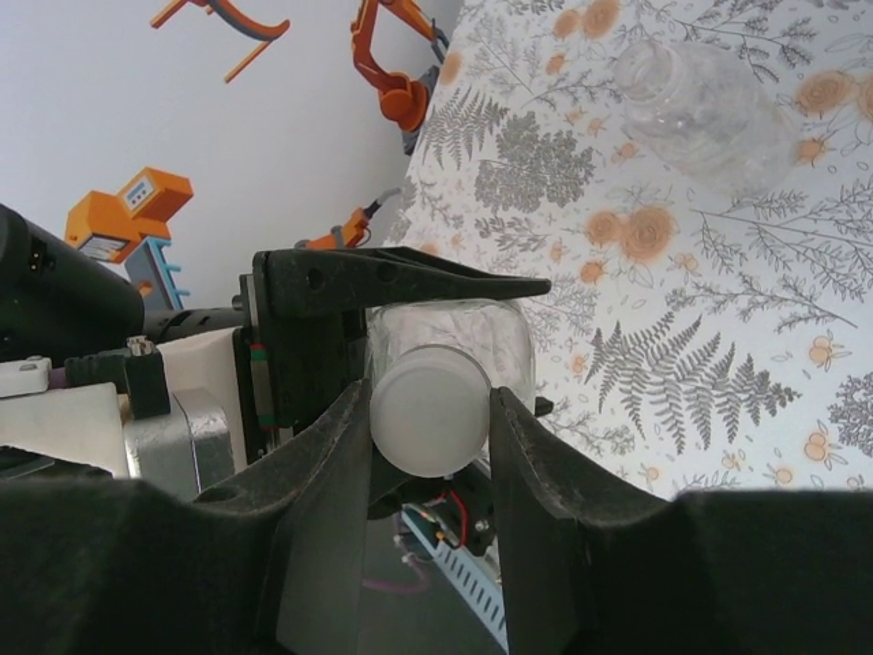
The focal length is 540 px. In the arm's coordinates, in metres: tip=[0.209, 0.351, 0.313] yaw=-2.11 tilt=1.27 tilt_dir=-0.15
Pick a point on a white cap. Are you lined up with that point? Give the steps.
White cap: at (426, 407)
Going straight down, the gripper lands at: (801, 423)
Error right in the image ≈ 0.009 m, ignoring height (the point only appears left of the landing spot because of the viewpoint)
Error up in the image ≈ -0.004 m
Image right, in the arm's axes = (cos(yaw), sin(yaw)) = (cos(-2.11), sin(-2.11)) = (-0.513, -0.858)
Image up, in the arm's axes = (-sin(yaw), cos(yaw)) = (0.858, -0.513)
Move = error right × image right + error up × image up = 0.009 × (-0.513, -0.858) + (-0.004) × (0.858, -0.513) = (-0.008, -0.006) m
New position = tip + move = (0.209, 0.351) + (-0.008, -0.006) = (0.201, 0.345) m
Length of the move = √((-0.008)² + (-0.006)²) = 0.010 m
Lined up (within 0.02 m)? 0.010 < 0.02, so yes
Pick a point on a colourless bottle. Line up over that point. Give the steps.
Colourless bottle: at (696, 96)
Going straight down, the gripper lands at: (801, 423)
Error right in the image ≈ 0.012 m, ignoring height (the point only appears left of the landing spot because of the viewpoint)
Error up in the image ≈ 0.167 m
Image right, in the arm's axes = (cos(yaw), sin(yaw)) = (cos(-2.11), sin(-2.11)) = (-0.513, -0.858)
Image up, in the arm's axes = (-sin(yaw), cos(yaw)) = (0.858, -0.513)
Move = error right × image right + error up × image up = 0.012 × (-0.513, -0.858) + 0.167 × (0.858, -0.513) = (0.137, -0.096) m
New position = tip + move = (0.209, 0.351) + (0.137, -0.096) = (0.346, 0.255) m
Length of the move = √(0.137² + (-0.096)²) = 0.167 m
Lined up before moving (within 0.02 m)? 0.167 ≥ 0.02, so no
